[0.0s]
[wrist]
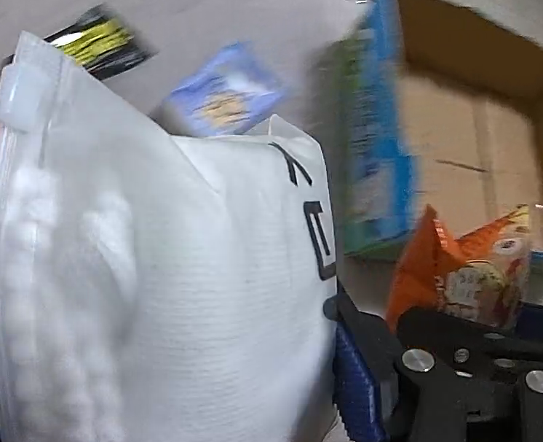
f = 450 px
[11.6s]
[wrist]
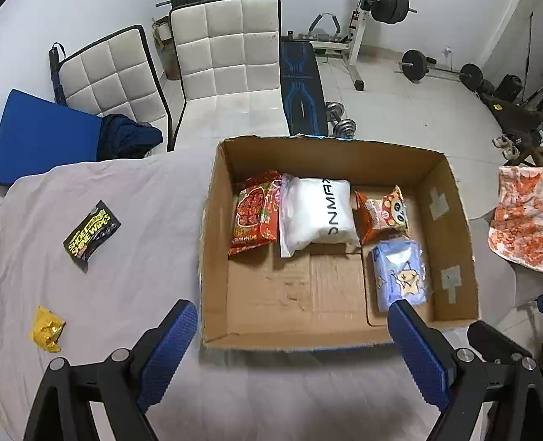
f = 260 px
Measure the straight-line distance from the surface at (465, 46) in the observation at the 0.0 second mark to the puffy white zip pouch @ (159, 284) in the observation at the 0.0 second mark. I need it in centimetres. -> ~50.2 cm
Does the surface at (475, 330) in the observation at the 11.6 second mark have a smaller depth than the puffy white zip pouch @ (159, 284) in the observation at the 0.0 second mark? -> no
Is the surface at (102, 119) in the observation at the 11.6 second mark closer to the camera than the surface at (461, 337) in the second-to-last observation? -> no
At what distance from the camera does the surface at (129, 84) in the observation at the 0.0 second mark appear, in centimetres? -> ~37.3 cm
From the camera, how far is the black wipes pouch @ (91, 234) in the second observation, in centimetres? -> ~36.8 cm
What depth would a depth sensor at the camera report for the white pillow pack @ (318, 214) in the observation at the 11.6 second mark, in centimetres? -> ~32.5 cm
